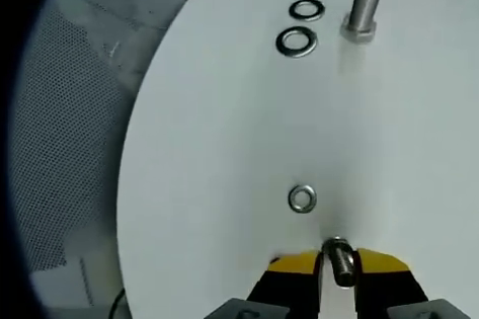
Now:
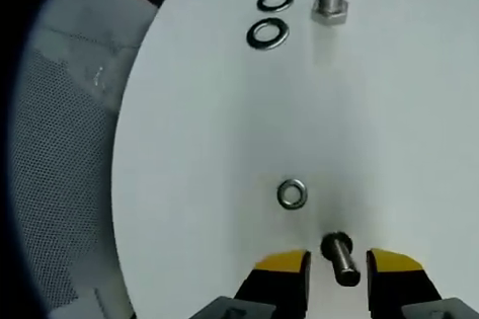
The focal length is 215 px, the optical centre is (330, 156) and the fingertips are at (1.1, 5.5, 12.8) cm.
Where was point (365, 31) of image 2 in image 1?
[389, 52]
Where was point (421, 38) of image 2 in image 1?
[441, 66]
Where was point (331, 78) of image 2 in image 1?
[350, 94]
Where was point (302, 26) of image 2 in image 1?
[330, 40]
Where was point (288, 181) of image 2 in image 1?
[299, 186]
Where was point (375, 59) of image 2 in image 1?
[395, 81]
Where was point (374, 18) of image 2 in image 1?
[399, 41]
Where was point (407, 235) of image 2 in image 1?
[403, 244]
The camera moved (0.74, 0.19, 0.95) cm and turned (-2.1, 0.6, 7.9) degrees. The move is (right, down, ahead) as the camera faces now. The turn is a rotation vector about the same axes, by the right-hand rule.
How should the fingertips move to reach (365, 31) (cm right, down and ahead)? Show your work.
Match in image 1: (389, 52)
Lens distortion: too large to triangulate
Depth by eye: about 15.9 cm
Right of the camera: about 2.9 cm
Down from the camera: about -10.6 cm
Offset = (right, down, depth) - fingertips = (2.9, -10.6, 15.9) - (1.1, 5.5, 12.8) = (1.8, -16.1, 3.1) cm
Between the fingers? no
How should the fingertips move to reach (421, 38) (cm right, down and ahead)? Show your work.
Match in image 1: (441, 66)
Lens distortion: too large to triangulate
Depth by eye: about 16.2 cm
Right of the camera: about 8.3 cm
Down from the camera: about -10.7 cm
Offset = (right, down, depth) - fingertips = (8.3, -10.7, 16.2) - (1.1, 5.5, 12.8) = (7.2, -16.2, 3.4) cm
Between the fingers? no
